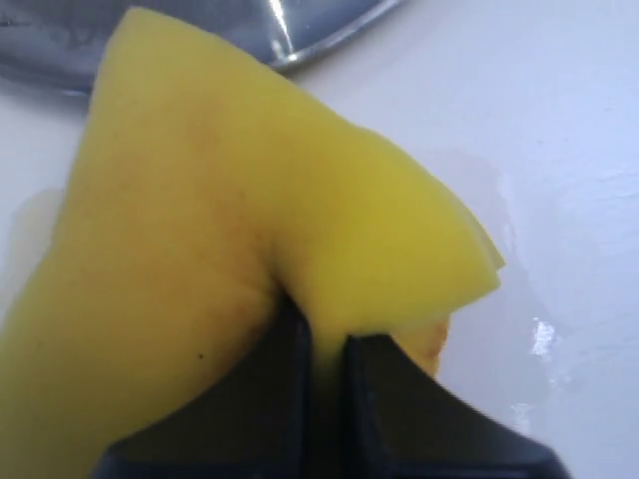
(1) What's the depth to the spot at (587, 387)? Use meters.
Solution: About 0.146 meters.
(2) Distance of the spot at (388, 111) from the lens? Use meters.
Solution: About 0.159 meters.
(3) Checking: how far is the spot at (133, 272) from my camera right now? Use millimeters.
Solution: About 128 millimeters.
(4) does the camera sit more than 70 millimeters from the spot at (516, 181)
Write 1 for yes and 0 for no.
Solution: 1
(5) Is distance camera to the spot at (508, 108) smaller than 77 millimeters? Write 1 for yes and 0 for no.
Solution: 0
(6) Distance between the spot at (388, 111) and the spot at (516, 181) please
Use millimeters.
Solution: About 45 millimeters.
